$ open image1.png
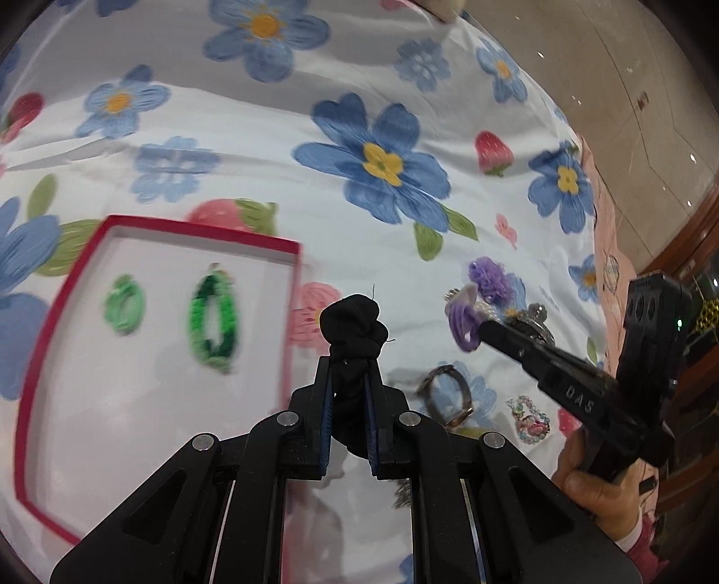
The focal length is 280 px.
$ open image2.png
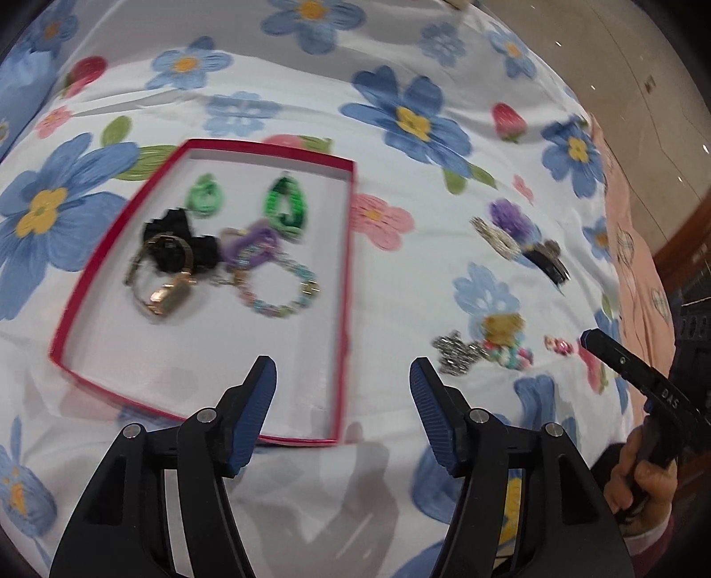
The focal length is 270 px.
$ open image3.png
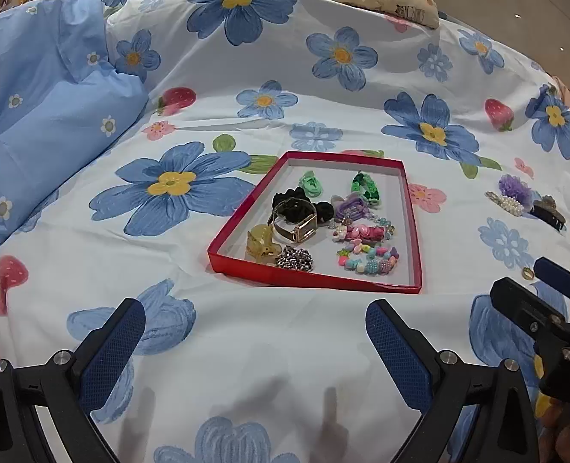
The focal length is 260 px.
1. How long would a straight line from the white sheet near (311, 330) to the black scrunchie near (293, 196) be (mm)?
The actual distance between the white sheet near (311, 330) and the black scrunchie near (293, 196) is close to 218 millimeters.
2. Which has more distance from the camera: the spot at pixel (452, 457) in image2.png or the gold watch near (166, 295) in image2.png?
Given the gold watch near (166, 295) in image2.png and the spot at pixel (452, 457) in image2.png, the farther one from the lens is the gold watch near (166, 295) in image2.png.
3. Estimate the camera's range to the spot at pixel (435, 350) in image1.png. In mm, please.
The z-distance from the camera to the spot at pixel (435, 350) in image1.png is 271 millimeters.
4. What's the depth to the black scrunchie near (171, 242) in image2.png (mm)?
The distance from the camera to the black scrunchie near (171, 242) in image2.png is 186 millimeters.
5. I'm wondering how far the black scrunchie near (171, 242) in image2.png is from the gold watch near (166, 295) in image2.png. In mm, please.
The estimated distance from the black scrunchie near (171, 242) in image2.png to the gold watch near (166, 295) in image2.png is 51 millimeters.
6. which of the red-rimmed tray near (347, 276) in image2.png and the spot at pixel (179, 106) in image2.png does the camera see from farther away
Ranking the red-rimmed tray near (347, 276) in image2.png and the spot at pixel (179, 106) in image2.png by depth, the farther comes out as the spot at pixel (179, 106) in image2.png.
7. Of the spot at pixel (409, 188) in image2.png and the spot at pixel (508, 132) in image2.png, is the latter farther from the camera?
yes
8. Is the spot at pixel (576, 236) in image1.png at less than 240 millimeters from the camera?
no
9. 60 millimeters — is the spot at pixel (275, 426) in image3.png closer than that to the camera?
no
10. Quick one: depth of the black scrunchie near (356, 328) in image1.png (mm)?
From where the picture was taken, the black scrunchie near (356, 328) in image1.png is about 123 millimeters away.
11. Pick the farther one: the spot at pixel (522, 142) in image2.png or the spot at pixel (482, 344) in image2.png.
For the spot at pixel (522, 142) in image2.png versus the spot at pixel (482, 344) in image2.png, the deeper object is the spot at pixel (522, 142) in image2.png.
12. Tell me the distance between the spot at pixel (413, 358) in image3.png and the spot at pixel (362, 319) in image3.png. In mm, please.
The spot at pixel (413, 358) in image3.png and the spot at pixel (362, 319) in image3.png sit about 116 millimeters from each other.
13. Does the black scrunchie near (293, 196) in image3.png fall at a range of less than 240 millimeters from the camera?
no
